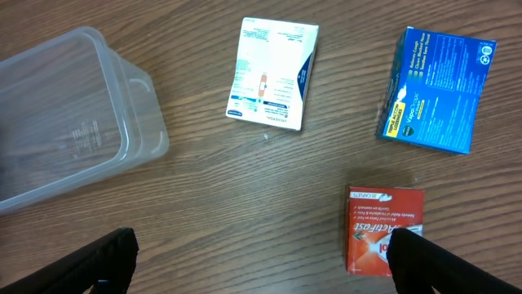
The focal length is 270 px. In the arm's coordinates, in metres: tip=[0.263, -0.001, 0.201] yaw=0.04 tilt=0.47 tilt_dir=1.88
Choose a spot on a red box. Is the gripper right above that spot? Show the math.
Red box: at (383, 208)
Going straight down, the gripper lands at: (284, 180)
Error right in the picture ≈ 0.099 m
Error up in the picture ≈ -0.023 m
Picture right, in the arm's axes = (cos(yaw), sin(yaw)) = (cos(0.04), sin(0.04)) = (0.999, 0.040)
Picture up, in the arm's axes = (-sin(yaw), cos(yaw)) = (-0.040, 0.999)
Move = error right × picture right + error up × picture up = 0.099 × (0.999, 0.040) + (-0.023) × (-0.040, 0.999) = (0.100, -0.019) m
New position = tip + move = (0.263, -0.001) + (0.100, -0.019) = (0.363, -0.020) m
Length of the move = √(0.100² + (-0.019)²) = 0.102 m
Lined up (within 0.02 m)? 0.102 ≥ 0.02, so no
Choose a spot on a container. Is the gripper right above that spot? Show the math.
Container: at (84, 130)
Going straight down, the gripper lands at: (284, 180)
Error right in the picture ≈ -0.267 m
Error up in the picture ≈ 0.061 m
Picture right, in the arm's axes = (cos(yaw), sin(yaw)) = (cos(0.04), sin(0.04)) = (0.999, 0.040)
Picture up, in the arm's axes = (-sin(yaw), cos(yaw)) = (-0.040, 0.999)
Move = error right × picture right + error up × picture up = -0.267 × (0.999, 0.040) + 0.061 × (-0.040, 0.999) = (-0.269, 0.050) m
New position = tip + move = (0.263, -0.001) + (-0.269, 0.050) = (-0.006, 0.049) m
Length of the move = √((-0.269)² + 0.050²) = 0.274 m
Lined up (within 0.02 m)? 0.274 ≥ 0.02, so no
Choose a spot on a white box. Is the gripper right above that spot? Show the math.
White box: at (276, 50)
Going straight down, the gripper lands at: (284, 180)
Error right in the picture ≈ -0.007 m
Error up in the picture ≈ 0.138 m
Picture right, in the arm's axes = (cos(yaw), sin(yaw)) = (cos(0.04), sin(0.04)) = (0.999, 0.040)
Picture up, in the arm's axes = (-sin(yaw), cos(yaw)) = (-0.040, 0.999)
Move = error right × picture right + error up × picture up = -0.007 × (0.999, 0.040) + 0.138 × (-0.040, 0.999) = (-0.013, 0.138) m
New position = tip + move = (0.263, -0.001) + (-0.013, 0.138) = (0.250, 0.137) m
Length of the move = √((-0.013)² + 0.138²) = 0.139 m
Lined up (within 0.02 m)? 0.139 ≥ 0.02, so no
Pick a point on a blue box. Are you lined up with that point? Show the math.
Blue box: at (443, 60)
Going straight down, the gripper lands at: (284, 180)
Error right in the picture ≈ 0.156 m
Error up in the picture ≈ 0.122 m
Picture right, in the arm's axes = (cos(yaw), sin(yaw)) = (cos(0.04), sin(0.04)) = (0.999, 0.040)
Picture up, in the arm's axes = (-sin(yaw), cos(yaw)) = (-0.040, 0.999)
Move = error right × picture right + error up × picture up = 0.156 × (0.999, 0.040) + 0.122 × (-0.040, 0.999) = (0.151, 0.128) m
New position = tip + move = (0.263, -0.001) + (0.151, 0.128) = (0.414, 0.127) m
Length of the move = √(0.151² + 0.128²) = 0.198 m
Lined up (within 0.02 m)? 0.198 ≥ 0.02, so no
